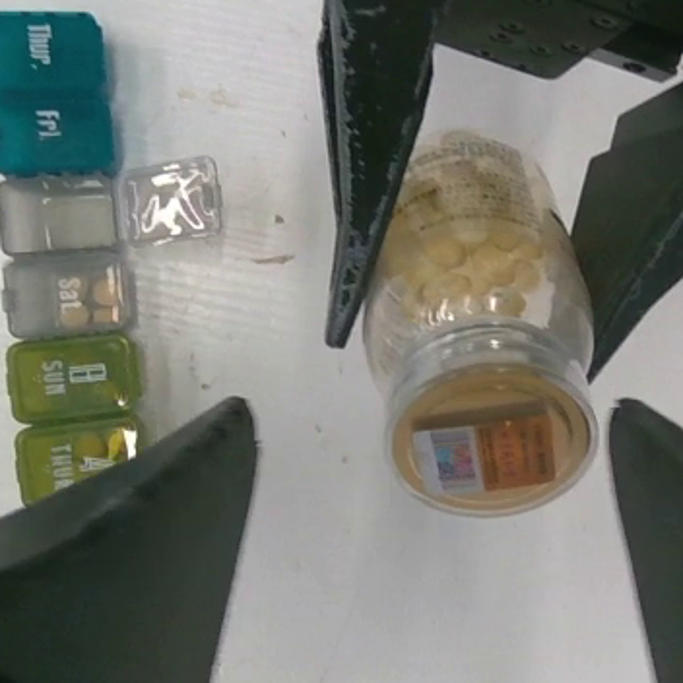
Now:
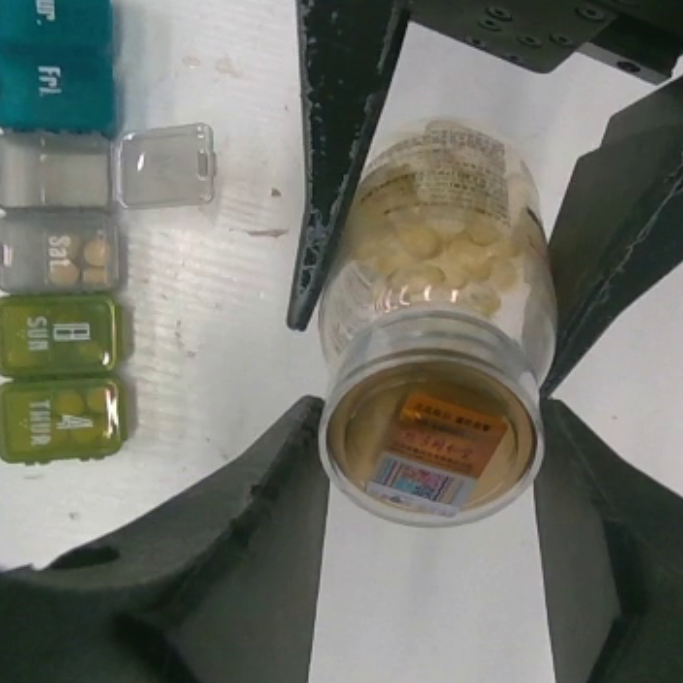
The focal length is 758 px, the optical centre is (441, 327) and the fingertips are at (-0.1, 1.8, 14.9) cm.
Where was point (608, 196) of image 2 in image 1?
[631, 196]
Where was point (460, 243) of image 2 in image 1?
[485, 250]
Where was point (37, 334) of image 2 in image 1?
[53, 378]
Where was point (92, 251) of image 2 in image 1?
[101, 291]
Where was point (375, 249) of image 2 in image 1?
[405, 264]
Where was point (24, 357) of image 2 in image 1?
[41, 402]
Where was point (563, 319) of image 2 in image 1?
[598, 315]
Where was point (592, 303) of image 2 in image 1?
[625, 299]
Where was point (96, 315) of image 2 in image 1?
[110, 354]
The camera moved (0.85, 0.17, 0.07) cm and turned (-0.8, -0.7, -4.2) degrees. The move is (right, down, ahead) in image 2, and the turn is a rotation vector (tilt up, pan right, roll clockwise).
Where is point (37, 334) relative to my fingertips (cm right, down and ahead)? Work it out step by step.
In image 1: (53, 378)
Lens distortion: small
Corrected for the turn = (53, 378) rotated by (0.8, 0.7, 4.2) degrees = (63, 339)
Disparity in x = 63 − 37 = 26 px
Pixels from centre = 63 − 441 = -378 px
Depth = (focal length × move right − pixels from centre × move ahead) / disparity = (758 × 0.85 − (-378) × 0.07) / 26 = (644.3 − (-26.46)) / 26 = 670.76 / 26 = 25.8 cm
Right of the camera ≈ -13.9 cm
Down from the camera ≈ 0.2 cm
Offset = (right, down, depth) − fingertips = (-13.9, 0.2, 25.8) − (-0.1, 1.8, 14.9) = (-13.8, -1.6, 10.9) cm
Between the fingers? no
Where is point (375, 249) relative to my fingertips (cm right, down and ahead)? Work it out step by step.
In image 1: (405, 264)
Lens distortion: small
Corrected for the turn = (405, 264) rotated by (0.8, 0.7, 4.2) degrees = (419, 251)
Disparity in x = 419 − 375 = 44 px
Pixels from centre = 419 − 441 = -22 px
Depth = (focal length × move right − pixels from centre × move ahead) / disparity = (758 × 0.85 − (-22) × 0.07) / 44 = (644.3 − (-1.54)) / 44 = 645.84 / 44 = 14.7 cm
Right of the camera = (x − centre x) × depth / focal length = (375 − 441) × 14.7 / 758 = -1.3 cm
Down from the camera = (y − centre y) × depth / focal length = (249 − 327) × 14.7 / 758 = -1.5 cm
Offset = (right, down, depth) − fingertips = (-1.3, -1.5, 14.7) − (-0.1, 1.8, 14.9) = (-1.2, -3.3, -0.2) cm
Between the fingers? no
